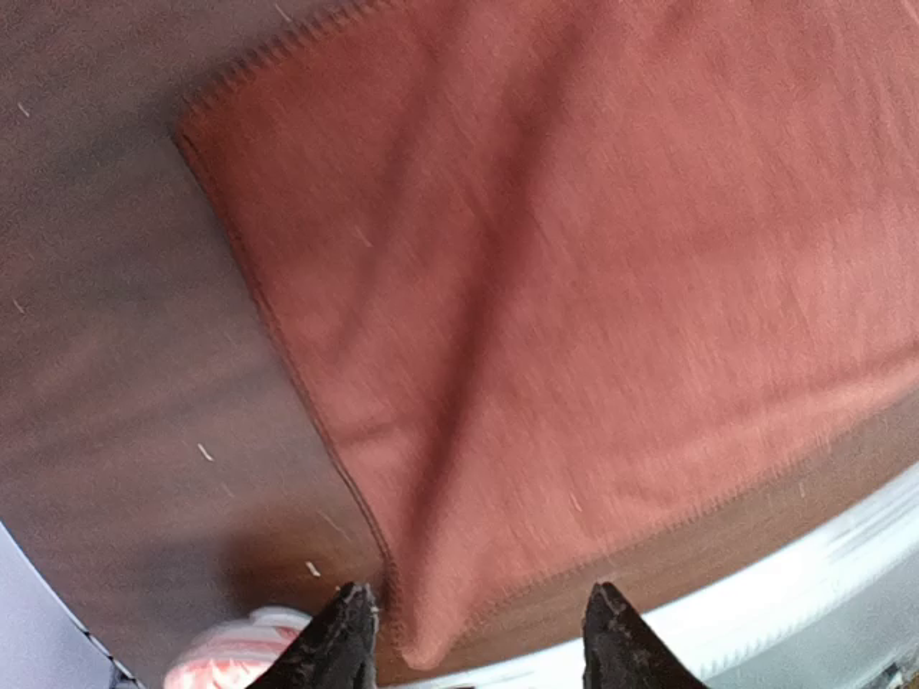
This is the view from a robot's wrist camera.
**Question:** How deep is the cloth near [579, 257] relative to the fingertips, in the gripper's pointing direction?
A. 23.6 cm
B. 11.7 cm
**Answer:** B.

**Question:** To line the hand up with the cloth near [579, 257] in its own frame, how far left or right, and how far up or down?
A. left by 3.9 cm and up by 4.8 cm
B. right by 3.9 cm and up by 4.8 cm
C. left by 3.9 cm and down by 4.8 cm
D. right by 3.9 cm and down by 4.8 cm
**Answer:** B.

